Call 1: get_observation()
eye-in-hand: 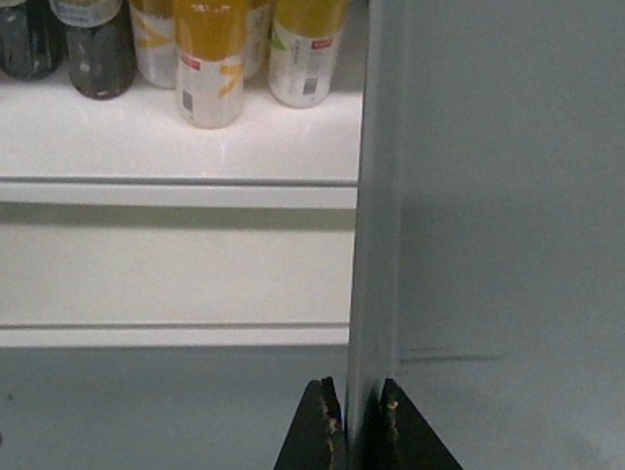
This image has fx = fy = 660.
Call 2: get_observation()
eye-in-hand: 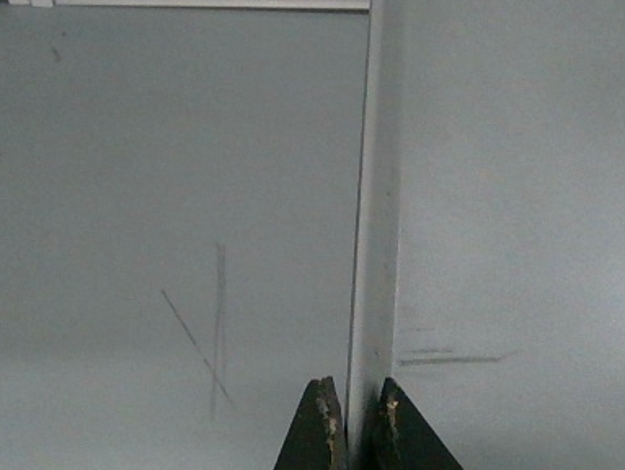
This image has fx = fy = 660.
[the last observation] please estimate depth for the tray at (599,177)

Depth: 119 mm.

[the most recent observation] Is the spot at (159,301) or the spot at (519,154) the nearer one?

Looks like the spot at (519,154).

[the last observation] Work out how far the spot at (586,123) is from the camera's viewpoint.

It's roughly 123 mm from the lens.

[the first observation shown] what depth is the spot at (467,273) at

Roughly 112 mm.

